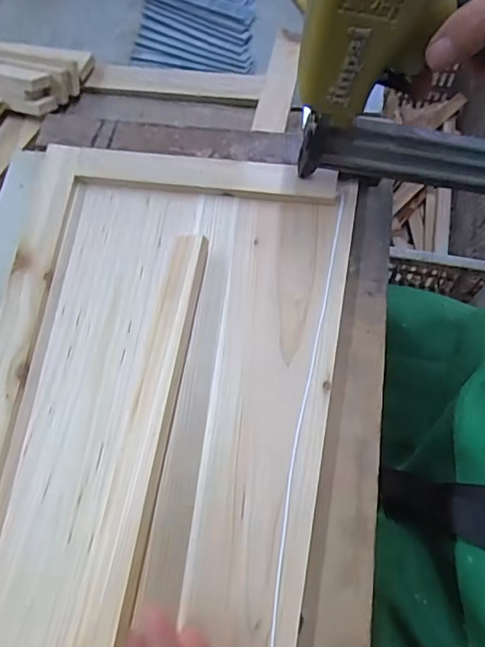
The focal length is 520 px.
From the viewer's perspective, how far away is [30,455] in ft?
1.091

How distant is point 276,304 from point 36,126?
256 mm

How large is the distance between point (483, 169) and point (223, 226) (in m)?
0.193

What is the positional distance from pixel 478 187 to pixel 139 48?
1.081 ft

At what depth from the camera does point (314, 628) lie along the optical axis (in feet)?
0.984

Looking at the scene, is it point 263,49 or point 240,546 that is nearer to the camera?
point 240,546

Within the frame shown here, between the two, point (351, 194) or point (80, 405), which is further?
point (351, 194)

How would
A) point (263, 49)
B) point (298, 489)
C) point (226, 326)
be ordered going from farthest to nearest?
1. point (263, 49)
2. point (226, 326)
3. point (298, 489)

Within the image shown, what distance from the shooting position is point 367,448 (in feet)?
1.090

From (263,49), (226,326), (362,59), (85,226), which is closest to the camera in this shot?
(362,59)

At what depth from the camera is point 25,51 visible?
0.453m

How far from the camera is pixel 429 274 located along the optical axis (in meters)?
0.860

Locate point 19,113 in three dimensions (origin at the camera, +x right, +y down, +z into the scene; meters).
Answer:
(-0.186, -0.175, 0.438)

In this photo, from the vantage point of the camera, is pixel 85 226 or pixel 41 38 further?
pixel 41 38

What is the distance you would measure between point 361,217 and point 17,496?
308 mm

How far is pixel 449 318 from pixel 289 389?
0.699 feet

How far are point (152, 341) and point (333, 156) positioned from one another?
18.2cm

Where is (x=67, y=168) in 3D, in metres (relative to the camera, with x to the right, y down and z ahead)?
(-0.139, -0.123, 0.415)

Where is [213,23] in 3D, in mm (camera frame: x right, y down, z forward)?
(-27, -282, 492)

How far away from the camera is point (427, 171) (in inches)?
14.93

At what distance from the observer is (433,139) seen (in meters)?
0.361

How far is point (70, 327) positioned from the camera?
14.45 inches

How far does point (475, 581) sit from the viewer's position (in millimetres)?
342
